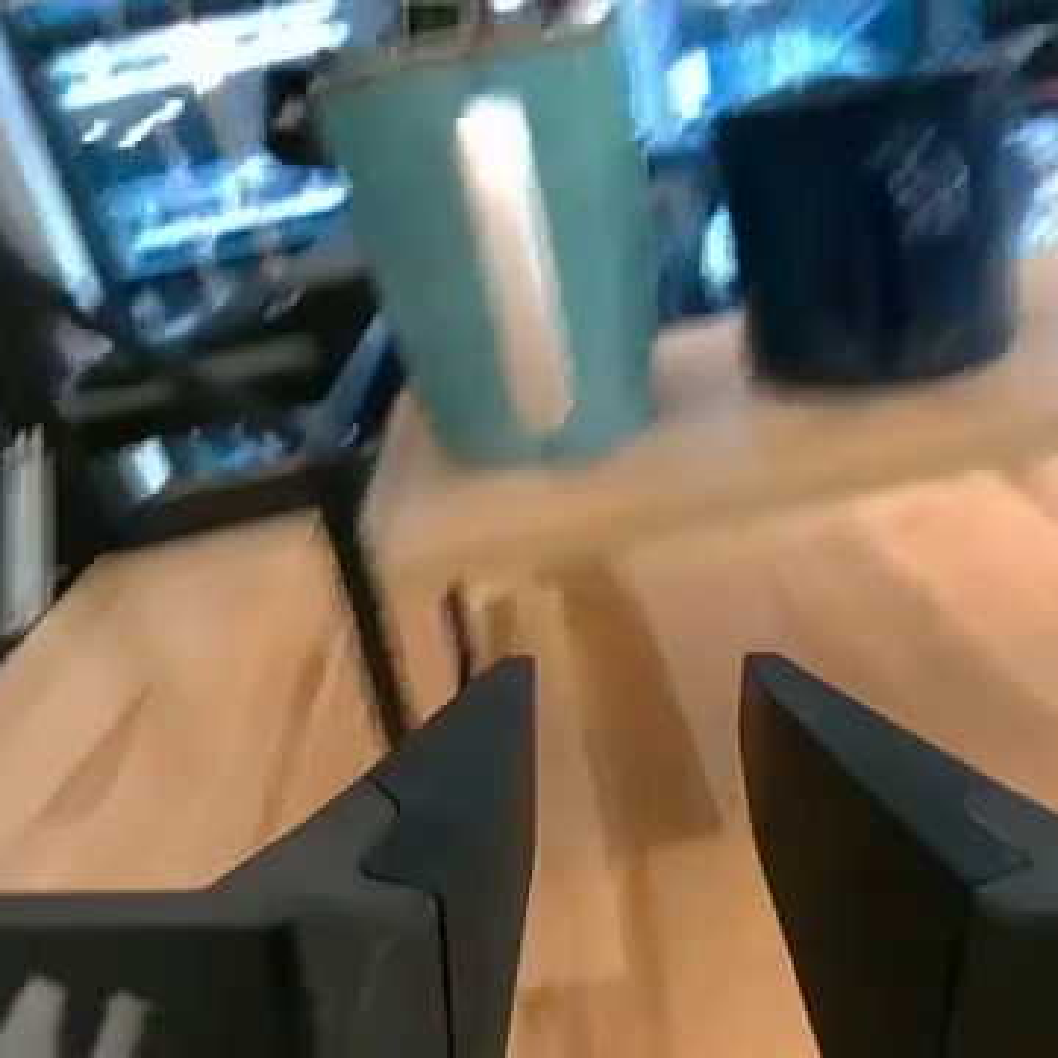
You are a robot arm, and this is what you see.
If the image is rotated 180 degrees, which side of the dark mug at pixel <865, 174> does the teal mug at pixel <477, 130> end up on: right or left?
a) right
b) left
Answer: a
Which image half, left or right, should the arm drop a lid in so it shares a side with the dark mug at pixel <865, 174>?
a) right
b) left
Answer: a
